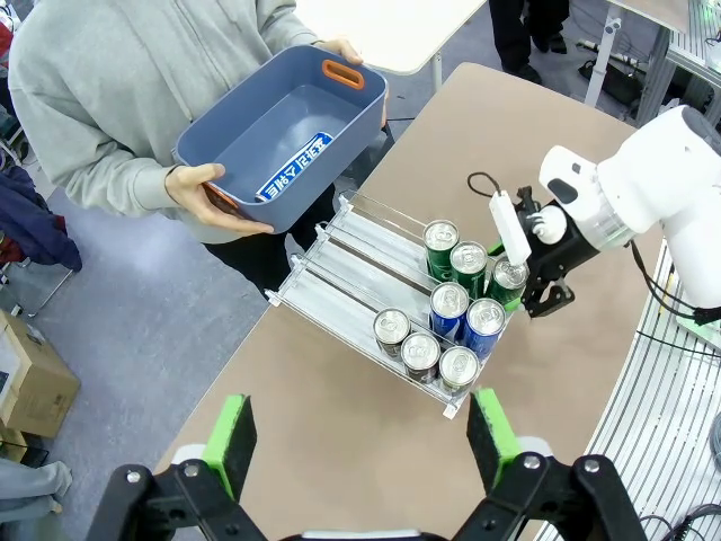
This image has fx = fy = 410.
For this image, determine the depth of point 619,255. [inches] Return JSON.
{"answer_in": 25.7}
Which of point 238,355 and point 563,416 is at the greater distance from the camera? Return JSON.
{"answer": "point 238,355"}
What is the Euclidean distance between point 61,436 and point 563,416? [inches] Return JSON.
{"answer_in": 88.3}
